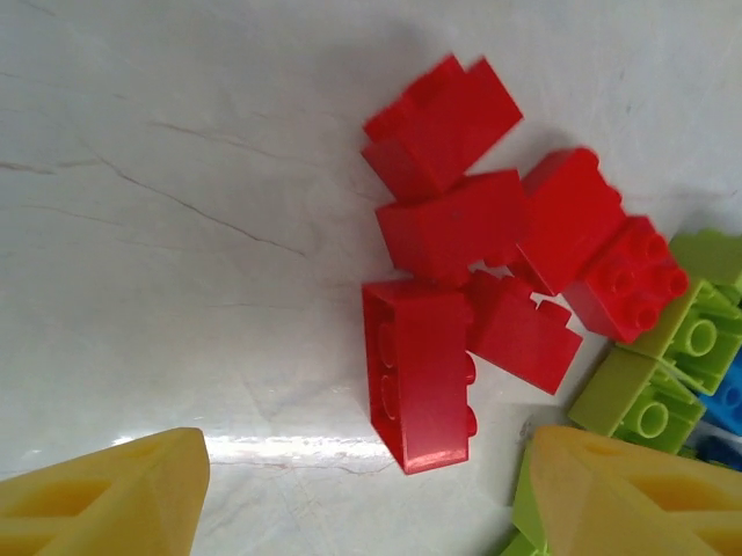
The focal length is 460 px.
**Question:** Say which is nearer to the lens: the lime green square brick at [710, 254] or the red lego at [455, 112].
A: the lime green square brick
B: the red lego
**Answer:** B

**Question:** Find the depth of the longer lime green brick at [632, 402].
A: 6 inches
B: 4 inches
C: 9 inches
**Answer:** A

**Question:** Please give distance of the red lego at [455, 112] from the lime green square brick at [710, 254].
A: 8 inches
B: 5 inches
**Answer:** B

